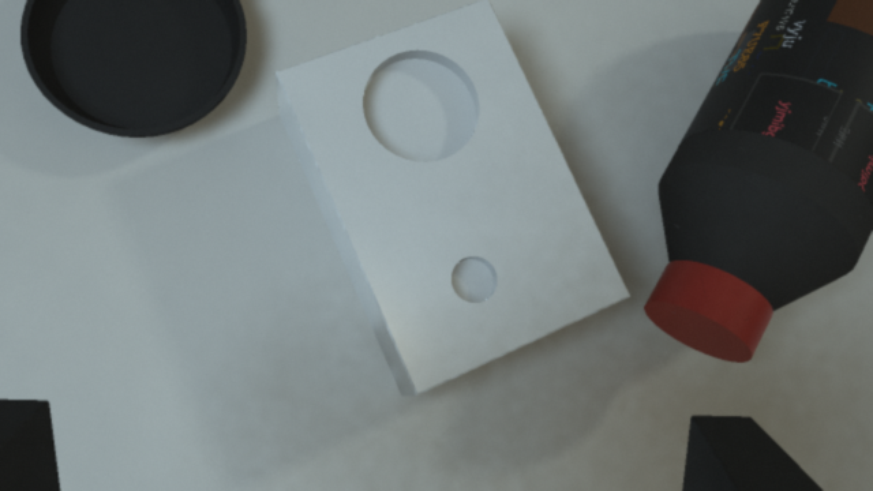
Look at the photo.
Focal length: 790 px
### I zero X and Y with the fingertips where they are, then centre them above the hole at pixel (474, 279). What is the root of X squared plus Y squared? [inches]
~2.0 inches

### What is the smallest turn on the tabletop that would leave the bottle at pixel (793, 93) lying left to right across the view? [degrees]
~58 degrees

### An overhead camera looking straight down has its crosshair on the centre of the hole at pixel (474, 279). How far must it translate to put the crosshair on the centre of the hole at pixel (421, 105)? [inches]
~1.9 inches

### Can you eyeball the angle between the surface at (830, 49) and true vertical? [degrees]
~63 degrees

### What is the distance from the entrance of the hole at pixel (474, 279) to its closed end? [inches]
~0.2 inches

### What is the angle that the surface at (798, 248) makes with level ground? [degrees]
~35 degrees

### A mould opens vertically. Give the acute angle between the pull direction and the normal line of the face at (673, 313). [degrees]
~90 degrees

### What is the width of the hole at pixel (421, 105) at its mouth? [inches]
~1.2 inches

